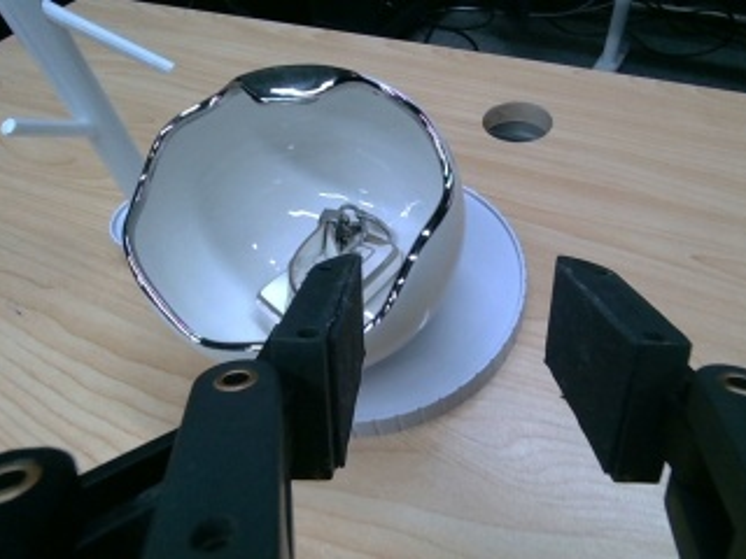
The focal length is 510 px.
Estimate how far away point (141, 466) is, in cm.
6.6
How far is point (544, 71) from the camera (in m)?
0.403
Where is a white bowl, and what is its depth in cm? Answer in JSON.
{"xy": [299, 171], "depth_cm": 26.1}
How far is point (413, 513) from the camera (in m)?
0.206
